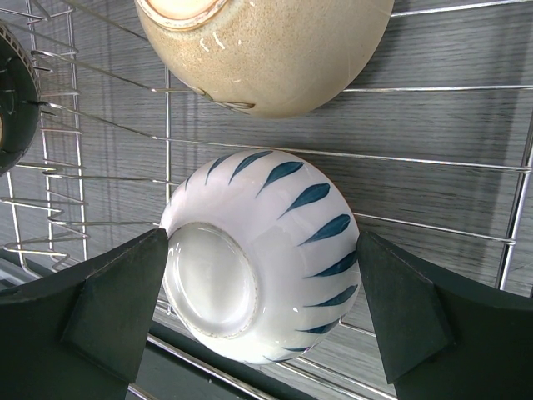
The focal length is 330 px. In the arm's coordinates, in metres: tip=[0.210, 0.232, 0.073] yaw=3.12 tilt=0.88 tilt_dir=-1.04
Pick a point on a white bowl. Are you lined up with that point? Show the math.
White bowl: at (261, 278)
Spot straight below the gripper: (261, 238)
Offset right in the picture ≈ 0.013 m
Offset up in the picture ≈ -0.010 m
Picture right, in the arm's axes = (cos(yaw), sin(yaw)) = (cos(3.12), sin(3.12)) = (-1.000, 0.022)
Picture up, in the arm's axes = (-sin(yaw), cos(yaw)) = (-0.022, -1.000)
Move = offset right × picture right + offset up × picture up = 0.013 × (-1.000, 0.022) + (-0.010) × (-0.022, -1.000) = (-0.013, 0.010) m
Target = tip + move = (0.210, 0.232) + (-0.013, 0.010) = (0.197, 0.242) m
Length of the move = √((-0.013)² + 0.010²) = 0.016 m
Lined up (within 0.02 m)? 0.016 < 0.02, so yes
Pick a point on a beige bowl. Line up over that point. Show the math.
Beige bowl: at (269, 58)
Spot straight below the gripper: (261, 238)
Offset right in the picture ≈ 0.014 m
Offset up in the picture ≈ 0.072 m
Picture right, in the arm's axes = (cos(yaw), sin(yaw)) = (cos(3.12), sin(3.12)) = (-1.000, 0.022)
Picture up, in the arm's axes = (-sin(yaw), cos(yaw)) = (-0.022, -1.000)
Move = offset right × picture right + offset up × picture up = 0.014 × (-1.000, 0.022) + 0.072 × (-0.022, -1.000) = (-0.016, -0.072) m
Target = tip + move = (0.210, 0.232) + (-0.016, -0.072) = (0.194, 0.160) m
Length of the move = √((-0.016)² + (-0.072)²) = 0.074 m
Already lined up (within 0.02 m)? 0.074 ≥ 0.02, so no
